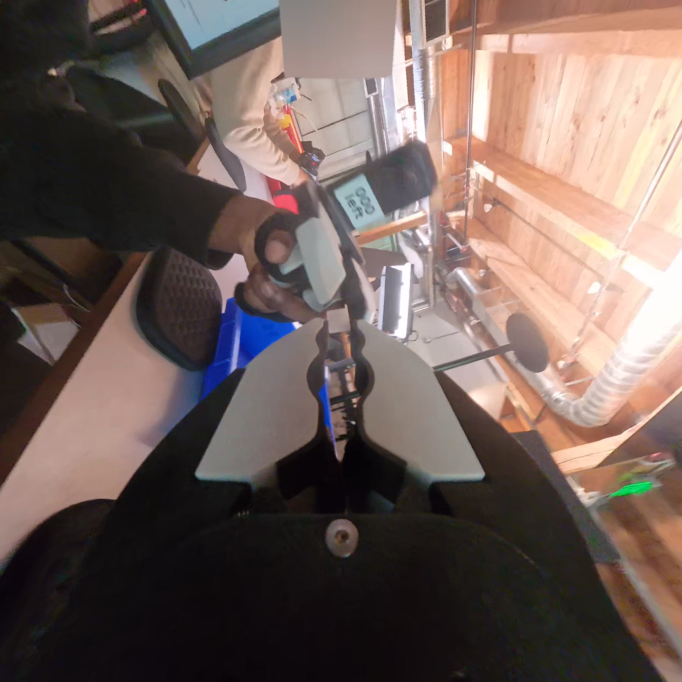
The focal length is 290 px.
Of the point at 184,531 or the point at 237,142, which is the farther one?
the point at 237,142

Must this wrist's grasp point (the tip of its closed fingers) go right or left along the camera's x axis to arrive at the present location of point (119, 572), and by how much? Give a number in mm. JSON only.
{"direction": "left", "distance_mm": 37}

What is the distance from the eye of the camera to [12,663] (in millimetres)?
142

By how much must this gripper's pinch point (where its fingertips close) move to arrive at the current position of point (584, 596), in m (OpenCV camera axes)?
(0.040, 0.050, -0.098)

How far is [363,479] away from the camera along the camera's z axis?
74mm

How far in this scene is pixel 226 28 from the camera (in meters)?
0.38

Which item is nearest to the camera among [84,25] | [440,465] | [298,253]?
[440,465]

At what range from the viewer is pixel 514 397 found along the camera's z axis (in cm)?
480.3

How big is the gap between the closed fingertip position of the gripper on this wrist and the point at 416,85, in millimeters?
5250

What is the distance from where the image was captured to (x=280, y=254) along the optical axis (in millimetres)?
176

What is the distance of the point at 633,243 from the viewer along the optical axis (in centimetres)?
229.2

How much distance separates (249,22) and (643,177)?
3367 mm

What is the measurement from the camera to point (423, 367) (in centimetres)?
9.7

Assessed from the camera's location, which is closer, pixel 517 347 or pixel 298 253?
pixel 298 253

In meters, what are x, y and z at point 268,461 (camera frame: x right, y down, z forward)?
(-0.017, 0.028, 0.067)

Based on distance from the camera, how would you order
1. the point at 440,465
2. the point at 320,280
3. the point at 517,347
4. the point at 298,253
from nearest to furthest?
the point at 440,465 → the point at 320,280 → the point at 298,253 → the point at 517,347

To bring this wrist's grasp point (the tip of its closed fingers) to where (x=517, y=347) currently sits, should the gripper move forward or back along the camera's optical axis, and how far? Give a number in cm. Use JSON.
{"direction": "forward", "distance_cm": 174.1}

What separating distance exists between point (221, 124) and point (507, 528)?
1030 millimetres

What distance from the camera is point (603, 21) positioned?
2.12 metres

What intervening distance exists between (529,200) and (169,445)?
407.4 centimetres

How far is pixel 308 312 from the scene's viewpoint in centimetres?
22.7

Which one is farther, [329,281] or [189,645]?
[329,281]

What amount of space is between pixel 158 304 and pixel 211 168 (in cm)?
54.5

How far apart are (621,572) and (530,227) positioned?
5256mm

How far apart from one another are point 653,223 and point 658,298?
1192mm

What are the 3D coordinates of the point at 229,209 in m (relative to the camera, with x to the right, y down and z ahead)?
(-0.099, -0.118, 0.255)

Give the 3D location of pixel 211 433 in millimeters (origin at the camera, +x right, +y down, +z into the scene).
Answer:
(-33, 24, 73)
